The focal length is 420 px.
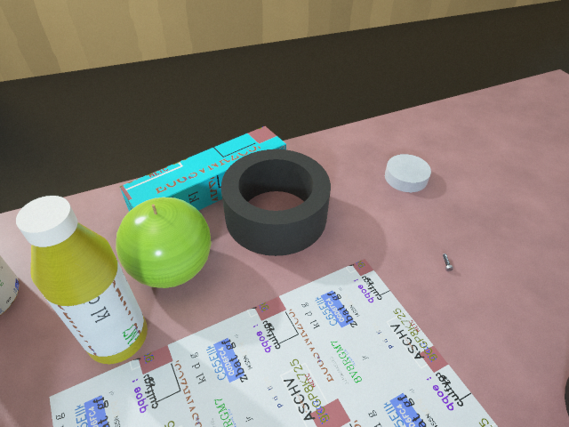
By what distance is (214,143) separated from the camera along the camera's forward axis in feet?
6.345

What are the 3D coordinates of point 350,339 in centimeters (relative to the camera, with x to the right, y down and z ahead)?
(5.7, 10.9, 36.2)

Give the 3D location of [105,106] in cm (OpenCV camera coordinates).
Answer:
(-91.2, -54.5, 213.2)

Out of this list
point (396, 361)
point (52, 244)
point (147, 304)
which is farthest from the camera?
point (147, 304)

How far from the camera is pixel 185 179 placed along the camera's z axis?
0.441 m

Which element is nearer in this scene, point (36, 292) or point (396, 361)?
point (396, 361)

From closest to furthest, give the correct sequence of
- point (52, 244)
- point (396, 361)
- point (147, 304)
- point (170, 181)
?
point (52, 244), point (396, 361), point (147, 304), point (170, 181)

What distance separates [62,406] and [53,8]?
2.380m

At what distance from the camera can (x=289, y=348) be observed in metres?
0.356

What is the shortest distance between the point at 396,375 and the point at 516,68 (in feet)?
8.650

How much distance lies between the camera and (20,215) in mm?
248

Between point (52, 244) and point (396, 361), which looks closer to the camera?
point (52, 244)

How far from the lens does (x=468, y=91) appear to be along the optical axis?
2268 millimetres

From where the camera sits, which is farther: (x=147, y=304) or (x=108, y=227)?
(x=108, y=227)

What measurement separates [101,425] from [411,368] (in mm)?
245

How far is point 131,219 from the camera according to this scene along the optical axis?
35.8cm

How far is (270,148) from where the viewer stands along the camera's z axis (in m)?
0.478

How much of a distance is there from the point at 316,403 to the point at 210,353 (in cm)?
9.6

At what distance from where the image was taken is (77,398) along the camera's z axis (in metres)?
0.327

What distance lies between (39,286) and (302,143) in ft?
1.182

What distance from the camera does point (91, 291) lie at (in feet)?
0.905

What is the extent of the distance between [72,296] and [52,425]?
119 mm

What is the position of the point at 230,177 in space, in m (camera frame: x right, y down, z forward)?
(-0.055, -0.037, 0.431)
